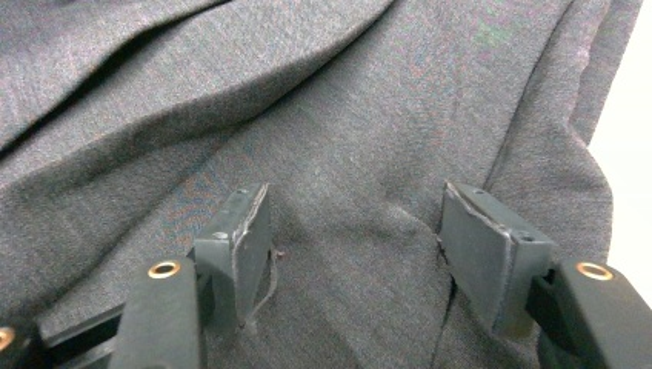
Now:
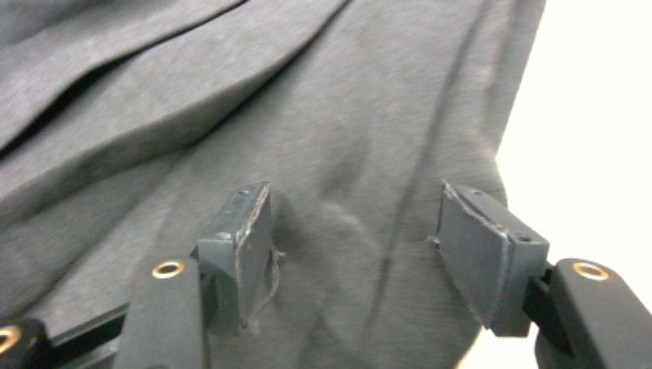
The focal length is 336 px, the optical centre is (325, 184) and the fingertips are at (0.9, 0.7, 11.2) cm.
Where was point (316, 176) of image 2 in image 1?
[380, 168]
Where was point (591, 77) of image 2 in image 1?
out of view
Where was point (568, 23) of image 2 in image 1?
out of view
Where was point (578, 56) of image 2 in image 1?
out of view
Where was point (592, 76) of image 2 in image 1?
out of view
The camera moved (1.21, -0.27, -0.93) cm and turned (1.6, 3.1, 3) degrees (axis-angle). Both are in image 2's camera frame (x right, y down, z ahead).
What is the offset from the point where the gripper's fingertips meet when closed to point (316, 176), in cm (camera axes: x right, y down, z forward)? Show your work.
In image 1: (380, 168)
Lens distortion: small
Without the rotation = (380, 168) rotated by (-1.6, -3.1, -3) degrees = (361, 175)
Shift in x = 361 - 316 = 45 px
Pixels from centre = 361 - 325 = 36 px
Depth = (focal length · move right - pixels from centre · move ahead) / shift = (336 · 1.21 - 36 · (-0.93)) / 45 = (406.56 - (-33.48)) / 45 = 440.04 / 45 = 9.8 cm
Right of the camera = (x - centre x) · depth / focal length = (316 - 325) · 9.8 / 336 = -0.3 cm
Down from the camera = (y - centre y) · depth / focal length = (176 - 184) · 9.8 / 336 = -0.2 cm
From the fingertips = (right, down, depth) - fingertips = (-0.3, -0.2, 9.8) - (0.9, 0.7, 11.2) = (-1.2, -0.9, -1.4) cm
Between the fingers? maybe
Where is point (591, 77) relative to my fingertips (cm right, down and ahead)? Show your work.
In image 1: out of view, so can't triangulate
Depth ≈ 15.6 cm
Right of the camera ≈ 12.5 cm
Down from the camera ≈ -5.0 cm
From the fingertips = (right, down, depth) - fingertips = (12.5, -5.0, 15.6) - (0.9, 0.7, 11.2) = (11.6, -5.7, 4.4) cm
Between the fingers? no
